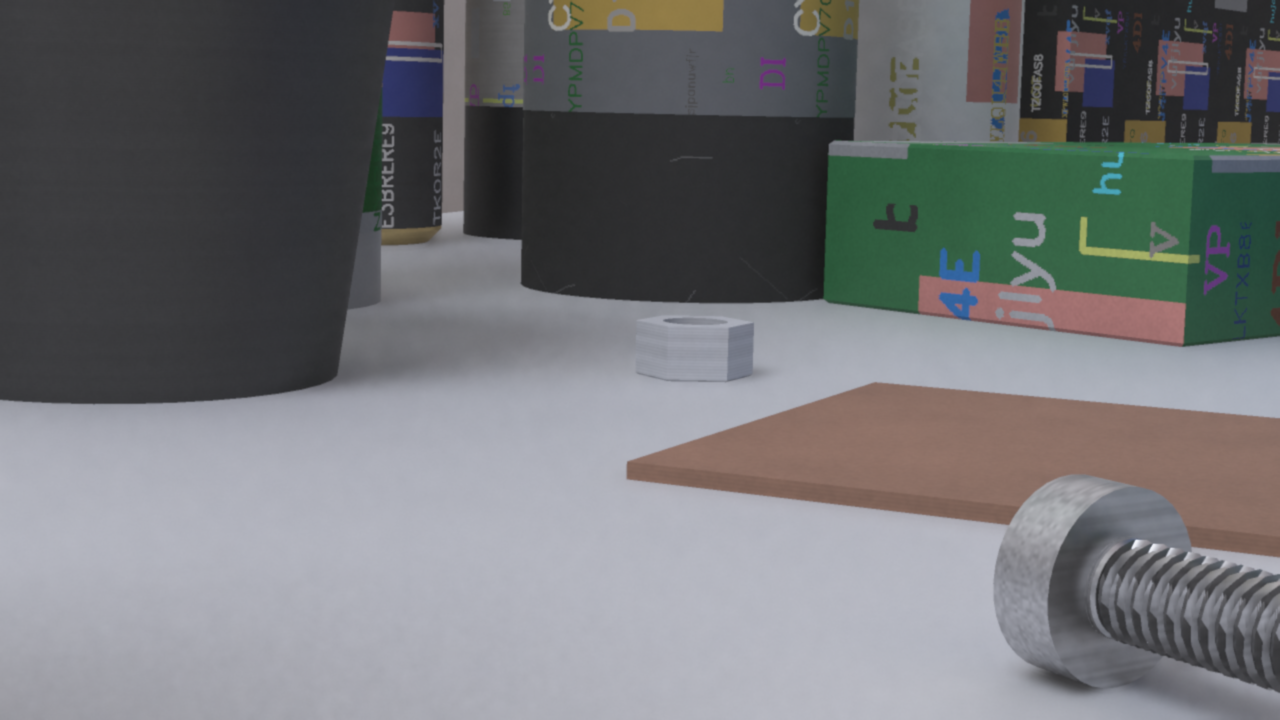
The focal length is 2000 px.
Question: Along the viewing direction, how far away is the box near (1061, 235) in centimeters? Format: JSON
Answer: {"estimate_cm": 38.5}

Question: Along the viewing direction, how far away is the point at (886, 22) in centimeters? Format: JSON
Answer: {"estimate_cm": 51.0}

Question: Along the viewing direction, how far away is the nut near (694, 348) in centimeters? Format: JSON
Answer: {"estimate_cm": 30.6}

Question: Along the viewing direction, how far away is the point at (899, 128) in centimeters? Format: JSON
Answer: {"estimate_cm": 51.1}

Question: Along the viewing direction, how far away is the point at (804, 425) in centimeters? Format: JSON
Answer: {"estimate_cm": 25.5}

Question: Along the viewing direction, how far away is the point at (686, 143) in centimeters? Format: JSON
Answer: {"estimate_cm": 42.3}

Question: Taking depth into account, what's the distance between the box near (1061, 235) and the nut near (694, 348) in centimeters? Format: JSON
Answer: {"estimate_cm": 11.0}

